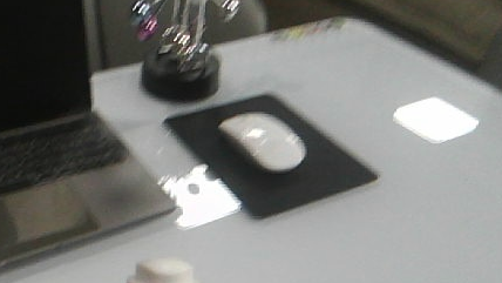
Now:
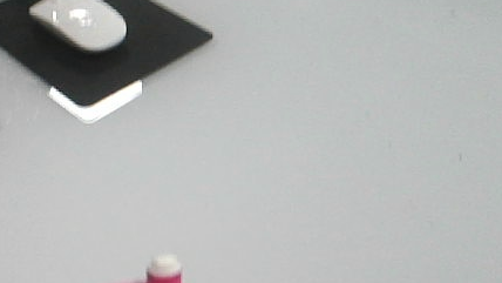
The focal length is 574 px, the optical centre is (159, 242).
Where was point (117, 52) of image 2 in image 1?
[291, 175]
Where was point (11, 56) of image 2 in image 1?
[199, 161]
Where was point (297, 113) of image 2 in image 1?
[458, 264]
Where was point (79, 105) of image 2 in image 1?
[254, 214]
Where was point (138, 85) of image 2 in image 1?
[307, 207]
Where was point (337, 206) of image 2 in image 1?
out of view
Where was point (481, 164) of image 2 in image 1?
out of view
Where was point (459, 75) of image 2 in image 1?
out of view
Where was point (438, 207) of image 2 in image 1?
out of view
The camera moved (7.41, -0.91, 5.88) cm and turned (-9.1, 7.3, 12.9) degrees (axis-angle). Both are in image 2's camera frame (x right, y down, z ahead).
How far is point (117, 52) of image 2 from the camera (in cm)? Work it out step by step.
Match in image 1: (291, 175)
Lens distortion: small
Corrected for the turn = (291, 175) rotated by (9.1, -7.3, -12.9) degrees = (191, 63)
Parallax in x = 191 − 117 = 74 px
Pixels from centre = 191 − 159 = 32 px
Depth = (focal length × move right − pixels from centre × move ahead) / parallax = (574 × 7.41 − 32 × 5.88) / 74 = (4253.34 − 188.16) / 74 = 4065.18 / 74 = 54.9 cm
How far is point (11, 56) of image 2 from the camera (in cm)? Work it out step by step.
Match in image 1: (199, 161)
Lens distortion: small
Corrected for the turn = (199, 161) rotated by (9.1, -7.3, -12.9) degrees = (96, 67)
Parallax in x = 96 − 11 = 85 px
Pixels from centre = 96 − 159 = -63 px
Depth = (focal length × move right − pixels from centre × move ahead) / parallax = (574 × 7.41 − (-63) × 5.88) / 85 = (4253.34 − (-370.44)) / 85 = 4623.78 / 85 = 54.4 cm
